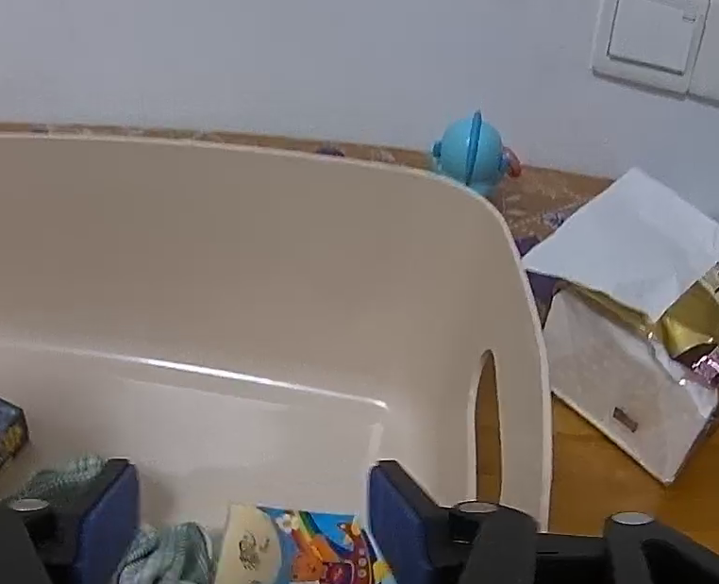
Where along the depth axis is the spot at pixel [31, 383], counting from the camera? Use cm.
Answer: 31.7 cm
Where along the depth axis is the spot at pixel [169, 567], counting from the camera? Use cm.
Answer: 22.3 cm
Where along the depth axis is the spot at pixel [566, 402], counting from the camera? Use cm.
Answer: 34.8 cm
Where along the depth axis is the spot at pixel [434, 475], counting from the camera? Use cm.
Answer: 28.5 cm
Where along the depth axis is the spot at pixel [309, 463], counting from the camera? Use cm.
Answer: 30.0 cm
